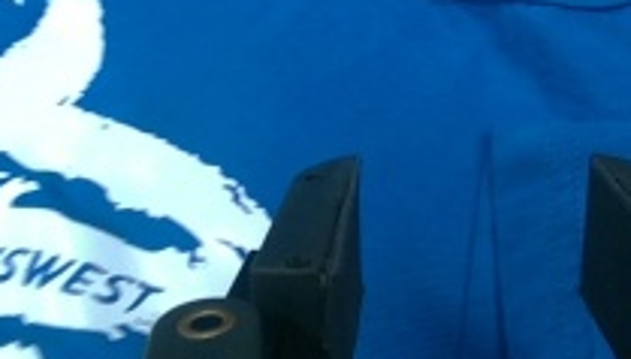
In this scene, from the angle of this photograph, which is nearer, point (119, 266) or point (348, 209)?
point (348, 209)

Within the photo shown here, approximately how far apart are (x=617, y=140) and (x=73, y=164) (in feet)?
0.400

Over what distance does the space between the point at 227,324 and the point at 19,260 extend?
8.8 centimetres

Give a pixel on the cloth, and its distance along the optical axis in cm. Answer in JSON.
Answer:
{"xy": [484, 239], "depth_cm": 13.9}

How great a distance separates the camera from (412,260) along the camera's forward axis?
0.139 m

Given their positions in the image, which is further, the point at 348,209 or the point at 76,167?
the point at 76,167

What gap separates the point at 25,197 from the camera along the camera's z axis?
148mm

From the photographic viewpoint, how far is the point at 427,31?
0.161m

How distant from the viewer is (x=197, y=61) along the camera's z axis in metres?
0.161

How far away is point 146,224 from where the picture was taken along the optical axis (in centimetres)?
14.5

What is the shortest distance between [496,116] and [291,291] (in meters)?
0.095

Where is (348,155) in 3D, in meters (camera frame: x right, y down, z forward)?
(0.008, -0.006, 0.150)

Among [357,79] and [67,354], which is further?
[357,79]

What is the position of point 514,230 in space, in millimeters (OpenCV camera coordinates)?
(43, 11, 138)

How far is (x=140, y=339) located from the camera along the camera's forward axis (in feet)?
0.442

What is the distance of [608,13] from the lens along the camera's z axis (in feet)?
0.530

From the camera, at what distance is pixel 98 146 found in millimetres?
153

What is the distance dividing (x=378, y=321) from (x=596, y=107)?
0.240 ft
